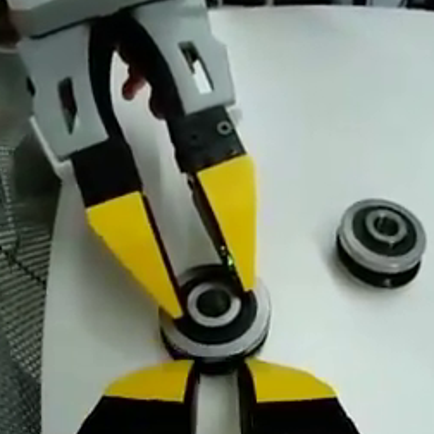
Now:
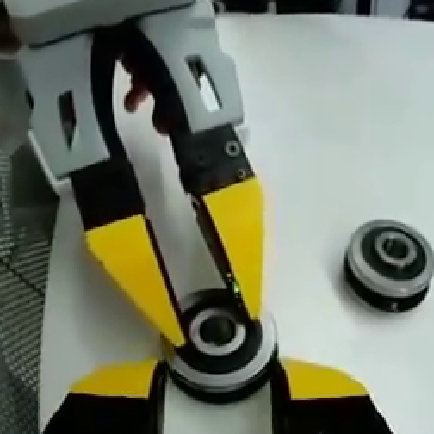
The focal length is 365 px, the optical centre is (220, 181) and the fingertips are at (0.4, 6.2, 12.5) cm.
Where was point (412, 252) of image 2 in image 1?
[402, 229]
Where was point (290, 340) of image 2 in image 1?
[281, 317]
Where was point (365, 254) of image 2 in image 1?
[357, 231]
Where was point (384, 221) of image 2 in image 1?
[375, 200]
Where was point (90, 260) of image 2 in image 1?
[90, 236]
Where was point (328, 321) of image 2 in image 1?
[320, 296]
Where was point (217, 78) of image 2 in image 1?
[209, 62]
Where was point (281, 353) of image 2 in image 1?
[272, 329]
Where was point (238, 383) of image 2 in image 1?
[234, 353]
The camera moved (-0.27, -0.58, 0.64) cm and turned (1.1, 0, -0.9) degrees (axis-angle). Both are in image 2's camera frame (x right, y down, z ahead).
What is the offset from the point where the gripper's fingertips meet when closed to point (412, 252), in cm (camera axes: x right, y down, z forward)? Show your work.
Match in image 1: (402, 229)
Lens distortion: too large to triangulate
Depth ≈ 14.1 cm
Right of the camera ≈ 8.4 cm
Down from the camera ≈ 3.1 cm
Offset = (right, down, depth) - fingertips = (8.4, 3.1, 14.1) - (0.4, 6.2, 12.5) = (8.0, -3.1, 1.6) cm
Between the fingers? no
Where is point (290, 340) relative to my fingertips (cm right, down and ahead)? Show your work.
Match in image 1: (281, 317)
Lens distortion: too large to triangulate
Depth ≈ 13.6 cm
Right of the camera ≈ 2.8 cm
Down from the camera ≈ 6.4 cm
Offset = (right, down, depth) - fingertips = (2.8, 6.4, 13.6) - (0.4, 6.2, 12.5) = (2.4, 0.2, 1.1) cm
Between the fingers? maybe
